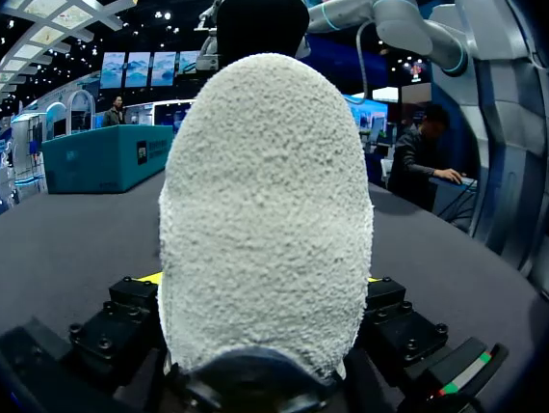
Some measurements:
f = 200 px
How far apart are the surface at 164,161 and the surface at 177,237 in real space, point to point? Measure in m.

Close to 0.627 metres.

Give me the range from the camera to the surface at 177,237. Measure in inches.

Roughly 2.0 inches.

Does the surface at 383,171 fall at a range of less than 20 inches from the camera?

no

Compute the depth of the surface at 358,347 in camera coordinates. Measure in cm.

I'd say 5.8 centimetres.

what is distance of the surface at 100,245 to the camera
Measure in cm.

About 16.6 centimetres from the camera.

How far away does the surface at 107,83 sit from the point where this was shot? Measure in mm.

3175 millimetres.

